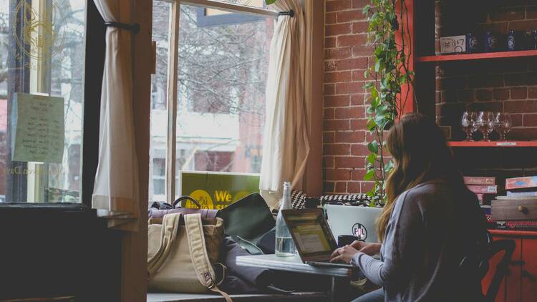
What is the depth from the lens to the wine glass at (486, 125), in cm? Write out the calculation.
Edge pixels: (485, 111), (485, 140)
Actual size across the view ≈ 17.4 cm
Apparent size = 140 - 111 = 29 px
Focal length ≈ 690 px
Distance from the camera = focal length * actual size / apparent size = 690 * 17.4 / 29 = 414.0 cm
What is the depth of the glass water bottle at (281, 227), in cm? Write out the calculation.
Edge pixels: (285, 181), (285, 256)
Actual size across the view ≈ 32.4 cm
Apparent size = 256 - 181 = 75 px
Distance from the camera = focal length * actual size / apparent size = 690 * 32.4 / 75 = 298.1 cm
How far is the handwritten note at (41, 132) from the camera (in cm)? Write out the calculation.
Edge pixels: (37, 94), (37, 162)
Actual size across the view ≈ 26.2 cm
Apparent size = 162 - 94 = 68 px
Distance from the camera = focal length * actual size / apparent size = 690 * 26.2 / 68 = 265.9 cm
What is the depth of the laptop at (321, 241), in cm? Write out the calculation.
Edge pixels: (281, 210), (352, 267)
Actual size across the view ≈ 36.1 cm
Apparent size = sqrt((352 - 281)^2 + (267 - 210)^2) = 91 px
Distance from the camera = focal length * actual size / apparent size = 690 * 36.1 / 91 = 273.7 cm
